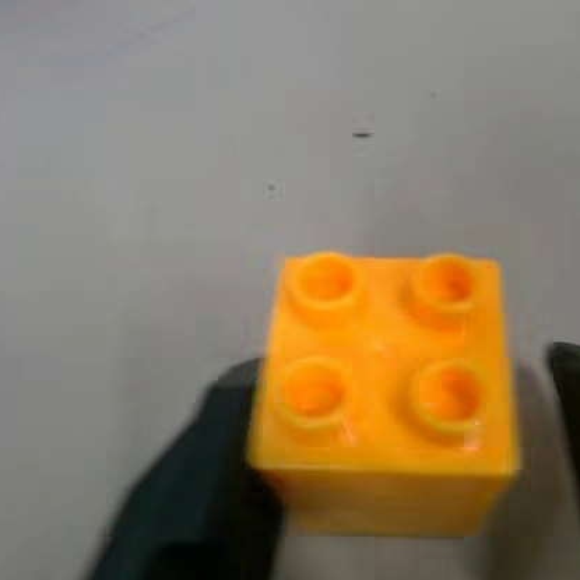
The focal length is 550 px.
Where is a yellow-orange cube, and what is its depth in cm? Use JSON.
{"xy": [385, 425], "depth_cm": 7.0}
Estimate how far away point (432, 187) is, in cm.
12.9
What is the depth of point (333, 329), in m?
0.08
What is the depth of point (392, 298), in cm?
7.9
